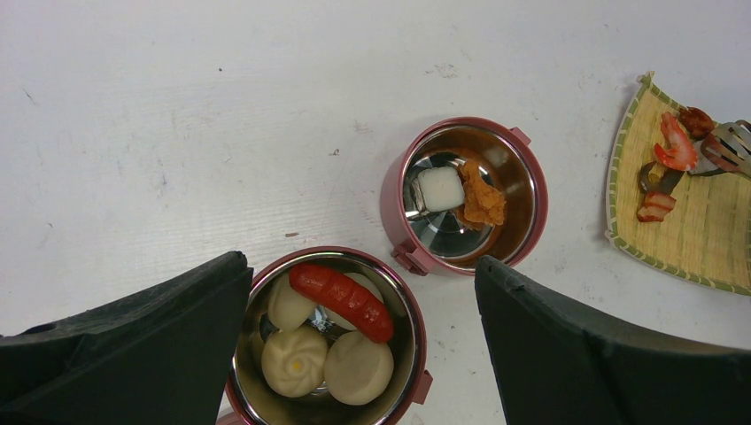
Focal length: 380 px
Prompt: To place the red sausage at the bowl at (481, 143), would a person move it down or up in the picture?
Response: Up

Prompt: When the bowl at (481, 143) is moved to the red sausage, does it go right or left in the photo?
Response: Left

Prompt: Is the gripper's fingertip position short of the bowl at (481, 143) after moving 500 mm forward? (Y/N)
Response: N

